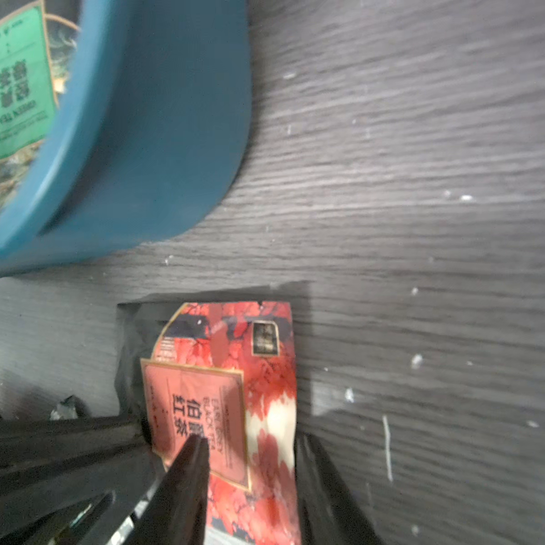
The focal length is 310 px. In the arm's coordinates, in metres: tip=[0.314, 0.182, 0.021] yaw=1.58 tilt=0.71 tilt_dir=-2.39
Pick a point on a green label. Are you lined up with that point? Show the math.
Green label: pixel (11, 50)
Spot straight below the gripper: (266, 444)
Error right in the picture ≈ -0.089 m
Error up in the picture ≈ 0.129 m
Picture right, in the arm's axes = (cos(yaw), sin(yaw)) = (cos(1.58), sin(1.58)) = (-0.009, 1.000)
Picture up, in the arm's axes = (-sin(yaw), cos(yaw)) = (-1.000, -0.009)
Move = error right × picture right + error up × picture up = -0.089 × (-0.009, 1.000) + 0.129 × (-1.000, -0.009) = (-0.128, -0.090) m
New position = tip + move = (0.314, 0.182) + (-0.128, -0.090) = (0.186, 0.092) m
Length of the move = √((-0.128)² + (-0.090)²) = 0.156 m
Lined up (within 0.02 m)? 0.156 ≥ 0.02, so no
